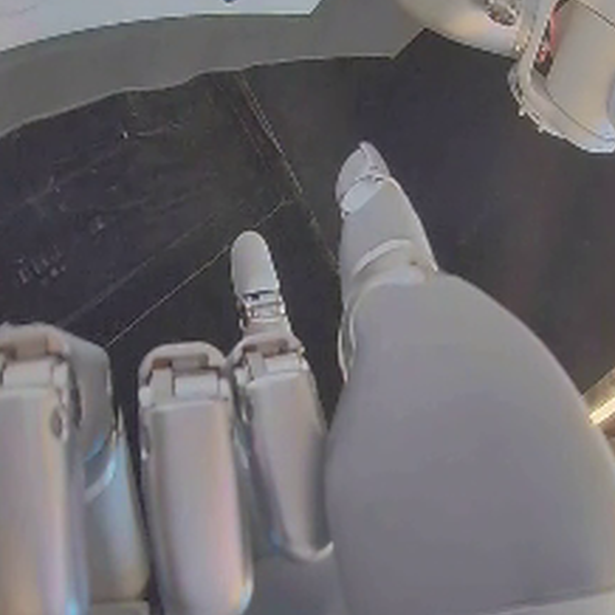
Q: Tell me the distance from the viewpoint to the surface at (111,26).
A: 0.228 metres from the camera.
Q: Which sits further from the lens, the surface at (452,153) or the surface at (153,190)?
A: The surface at (452,153) is deeper.
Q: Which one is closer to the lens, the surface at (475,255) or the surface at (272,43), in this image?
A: It looks like the surface at (272,43) is nearer.
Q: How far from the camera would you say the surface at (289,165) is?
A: Depth: 0.936 metres.
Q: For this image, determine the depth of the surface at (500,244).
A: The depth is 1.012 metres.
